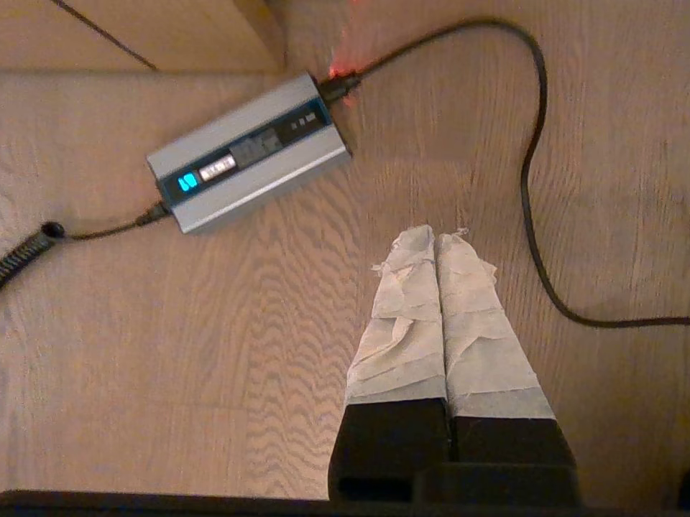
- Along the viewing direction, how far away is the spot at pixel (47, 277)? Round it. Don't use digits.
- sixty-eight centimetres
- depth from camera for the spot at pixel (541, 123)
Round it. Don't use digits.
- fifty-eight centimetres
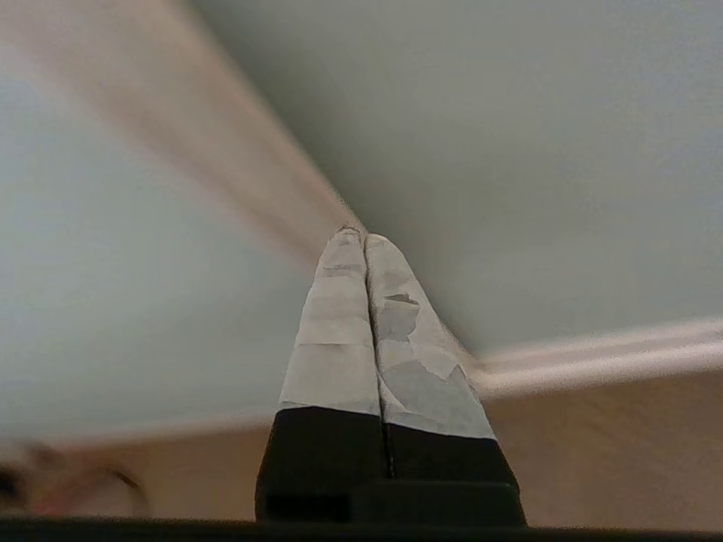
- Along the viewing direction, how far away is the spot at pixel (569, 458)? Round it. Don't use digits.
- seventy-five centimetres
- depth from camera for the spot at pixel (16, 490)
Round it. Don't use digits.
- ninety-eight centimetres
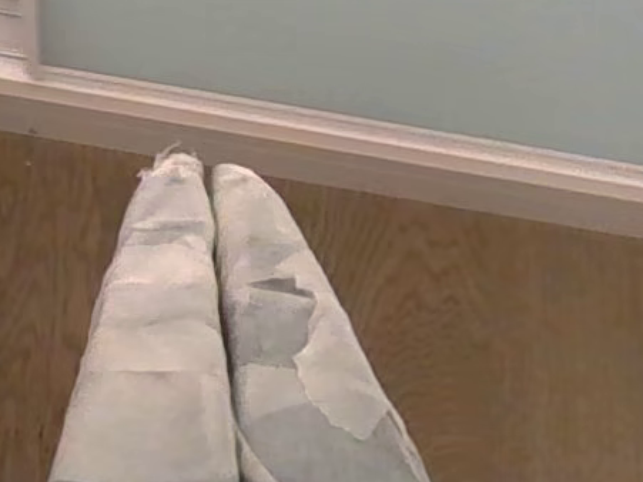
- Along the viewing direction, how far away is the spot at pixel (364, 40)? Round it. Don't use digits.
- seventy centimetres
- depth from camera for the spot at pixel (422, 258)
Round it. Don't use digits.
- eighty-seven centimetres
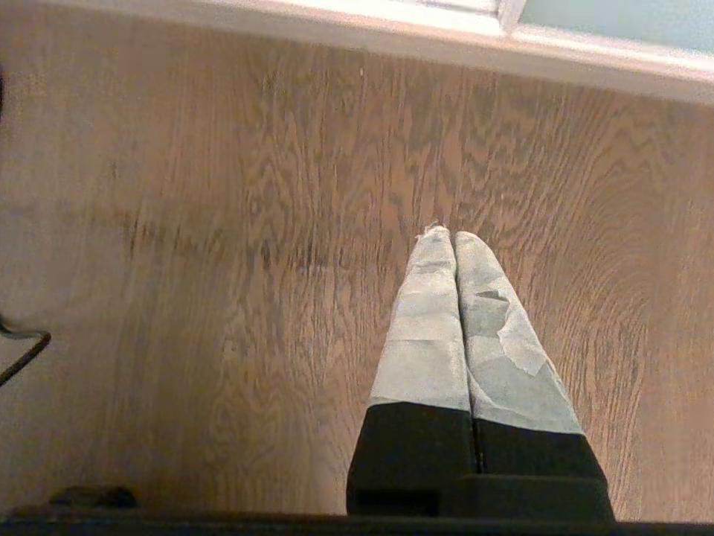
- Along the viewing direction, how far away is the spot at pixel (248, 466)? Round it. Don't use digits.
- sixty-three centimetres
- depth from camera for the spot at pixel (383, 31)
Round it. Don't use digits.
- fifty-nine centimetres
